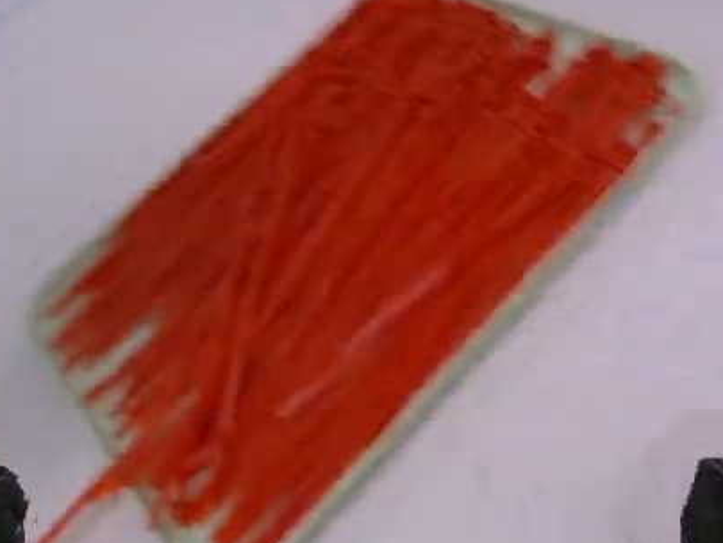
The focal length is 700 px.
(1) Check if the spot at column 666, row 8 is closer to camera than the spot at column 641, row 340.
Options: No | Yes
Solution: No
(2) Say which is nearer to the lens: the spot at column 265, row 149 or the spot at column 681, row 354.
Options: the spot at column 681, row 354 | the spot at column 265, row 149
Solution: the spot at column 681, row 354
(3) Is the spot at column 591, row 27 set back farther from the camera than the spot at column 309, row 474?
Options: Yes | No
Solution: Yes
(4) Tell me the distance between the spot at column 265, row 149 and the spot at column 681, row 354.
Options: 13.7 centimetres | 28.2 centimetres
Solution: 28.2 centimetres
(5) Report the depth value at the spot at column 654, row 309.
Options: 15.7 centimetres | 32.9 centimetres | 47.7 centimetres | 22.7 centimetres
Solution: 32.9 centimetres
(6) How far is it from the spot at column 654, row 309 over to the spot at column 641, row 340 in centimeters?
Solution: 1.7 centimetres.
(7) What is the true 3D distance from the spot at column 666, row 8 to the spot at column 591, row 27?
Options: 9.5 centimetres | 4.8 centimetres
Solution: 4.8 centimetres
